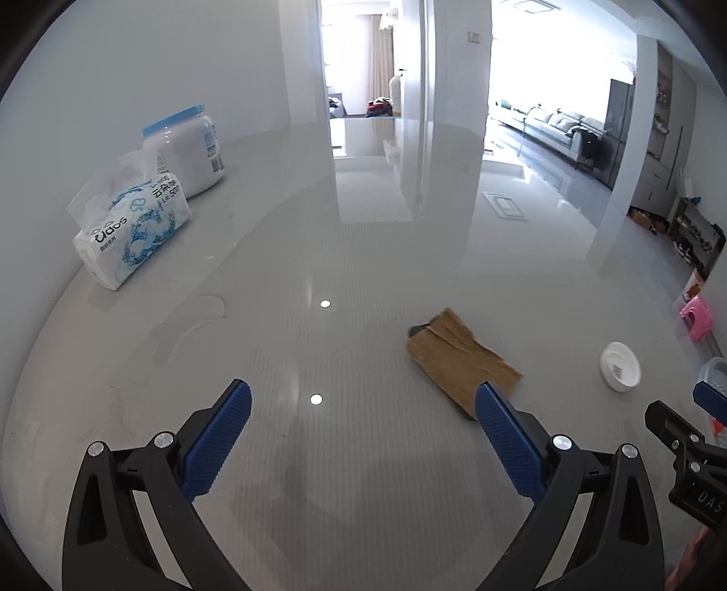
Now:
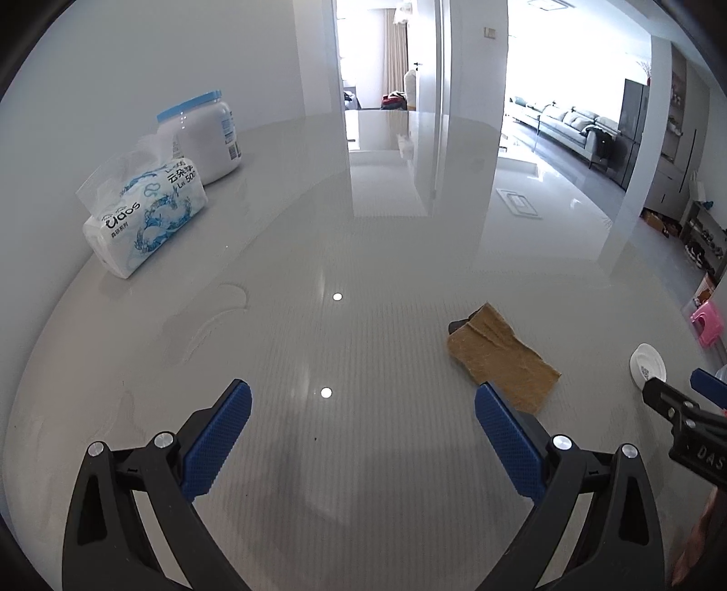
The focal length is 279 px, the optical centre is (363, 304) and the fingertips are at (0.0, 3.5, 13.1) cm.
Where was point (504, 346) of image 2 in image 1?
[464, 348]
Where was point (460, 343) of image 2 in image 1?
[419, 346]
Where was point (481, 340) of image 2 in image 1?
[441, 343]
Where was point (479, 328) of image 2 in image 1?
[439, 331]
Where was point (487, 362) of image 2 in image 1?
[446, 364]
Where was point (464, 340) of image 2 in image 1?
[423, 343]
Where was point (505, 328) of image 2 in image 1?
[465, 331]
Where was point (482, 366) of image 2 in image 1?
[441, 368]
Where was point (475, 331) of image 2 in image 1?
[435, 335]
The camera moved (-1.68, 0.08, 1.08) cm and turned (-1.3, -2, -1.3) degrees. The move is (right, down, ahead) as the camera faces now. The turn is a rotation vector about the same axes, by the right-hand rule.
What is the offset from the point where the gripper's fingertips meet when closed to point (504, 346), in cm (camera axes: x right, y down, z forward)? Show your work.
Match in image 1: (464, 348)
Lens distortion: too large to triangulate
Depth by eye: about 15.3 cm
Right of the camera: about 8.5 cm
Down from the camera: about 2.5 cm
Offset = (right, down, depth) - fingertips = (8.5, 2.5, 15.3) - (0.0, 3.5, 13.1) = (8.5, -1.0, 2.2) cm
Between the fingers? no
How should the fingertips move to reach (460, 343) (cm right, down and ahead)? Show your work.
Match in image 1: (419, 346)
Lens distortion: too large to triangulate
Depth by eye: about 15.4 cm
Right of the camera: about 5.6 cm
Down from the camera: about 2.3 cm
Offset = (right, down, depth) - fingertips = (5.6, 2.3, 15.4) - (0.0, 3.5, 13.1) = (5.6, -1.2, 2.3) cm
Between the fingers? no
